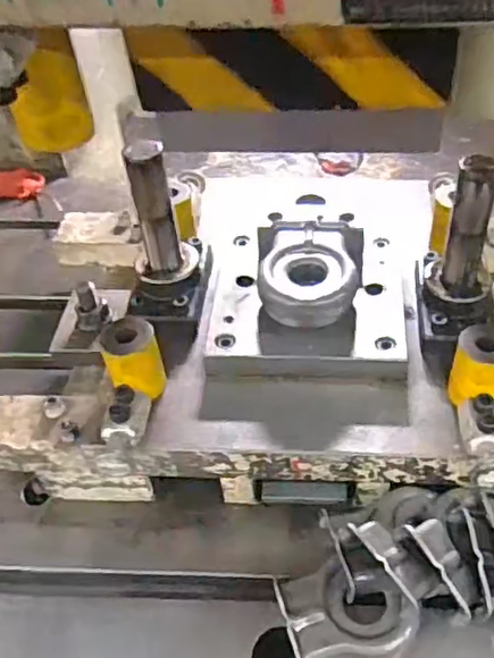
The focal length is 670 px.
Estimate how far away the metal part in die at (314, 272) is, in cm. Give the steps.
Edge pixels: (256, 278), (360, 278)
True size ≈ 11.0 cm
Apparent size = 360 - 256 = 104 px
Distance from the camera = focal length × true size / apparent size = 670 × 11.0 / 104 = 70.9 cm
